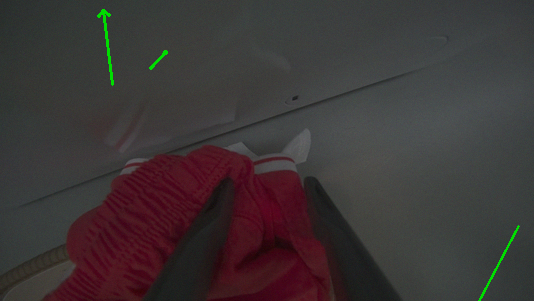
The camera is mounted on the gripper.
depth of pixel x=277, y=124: 9.4 inches
